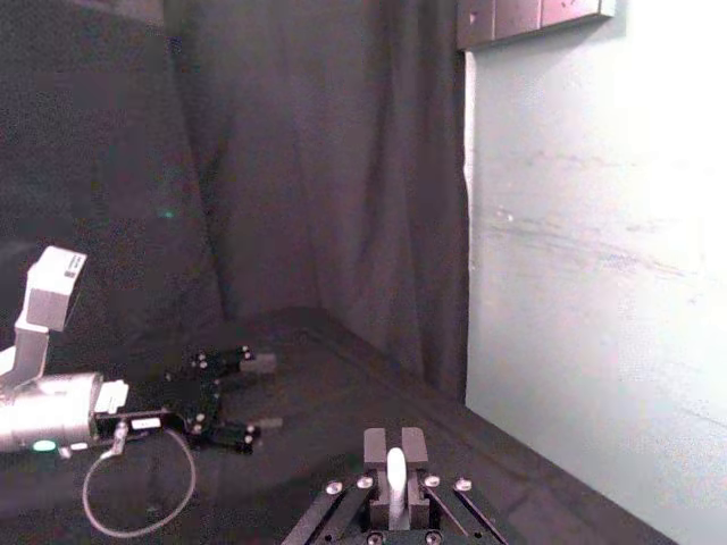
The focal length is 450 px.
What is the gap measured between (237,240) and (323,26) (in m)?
0.406

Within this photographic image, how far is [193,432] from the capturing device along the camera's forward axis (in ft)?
1.198

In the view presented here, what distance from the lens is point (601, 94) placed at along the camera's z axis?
2.113 ft

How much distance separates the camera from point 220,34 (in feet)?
2.356

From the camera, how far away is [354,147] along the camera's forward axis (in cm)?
84.6

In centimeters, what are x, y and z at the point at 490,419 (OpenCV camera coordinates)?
(27.8, 32.0, 97.4)

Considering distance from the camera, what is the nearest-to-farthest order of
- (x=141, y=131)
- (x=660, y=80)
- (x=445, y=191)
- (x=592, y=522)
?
(x=592, y=522) → (x=660, y=80) → (x=141, y=131) → (x=445, y=191)

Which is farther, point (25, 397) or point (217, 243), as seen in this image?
point (217, 243)

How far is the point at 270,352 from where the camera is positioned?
28.83 inches

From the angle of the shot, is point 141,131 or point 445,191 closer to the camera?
point 141,131

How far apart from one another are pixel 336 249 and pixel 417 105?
316mm

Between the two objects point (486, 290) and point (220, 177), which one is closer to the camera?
point (220, 177)

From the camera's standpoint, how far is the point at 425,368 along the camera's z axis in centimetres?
98.2

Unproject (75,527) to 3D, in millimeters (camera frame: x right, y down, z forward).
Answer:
(-262, 232, 405)

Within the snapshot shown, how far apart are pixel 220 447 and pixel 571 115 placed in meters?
0.669

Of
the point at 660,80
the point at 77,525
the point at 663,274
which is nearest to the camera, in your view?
the point at 77,525

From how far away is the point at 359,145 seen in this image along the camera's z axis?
84.7cm

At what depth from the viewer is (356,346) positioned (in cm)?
74.0

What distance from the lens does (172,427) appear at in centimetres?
38.7

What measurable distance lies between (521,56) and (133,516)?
0.825 metres

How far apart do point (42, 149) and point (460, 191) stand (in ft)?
2.299

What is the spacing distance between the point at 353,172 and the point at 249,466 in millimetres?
567

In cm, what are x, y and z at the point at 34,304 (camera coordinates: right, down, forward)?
(-21.2, 2.1, 28.6)
